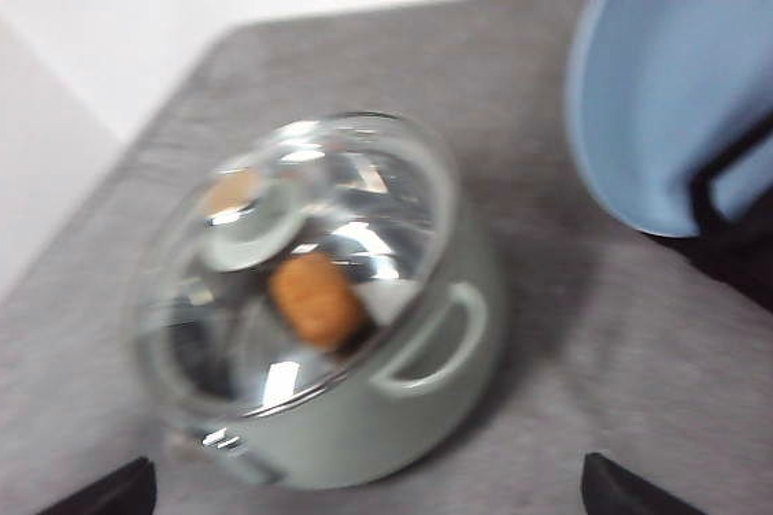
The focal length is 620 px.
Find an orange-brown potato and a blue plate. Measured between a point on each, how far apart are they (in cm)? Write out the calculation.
Orange-brown potato: pixel (317, 300), depth ≈ 42.6 cm
Blue plate: pixel (669, 76), depth ≈ 39.3 cm
Difference in the image plane ≈ 26.5 cm
Depth difference = 42.6 - 39.3 = 3.3 cm
Straight-line distance = √(difference in the image plane² + depth difference²) = √(26.5² + 3.3²) = 26.7 cm
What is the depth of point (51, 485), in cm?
59.4
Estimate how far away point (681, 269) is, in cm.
42.9
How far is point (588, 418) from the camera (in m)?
0.40
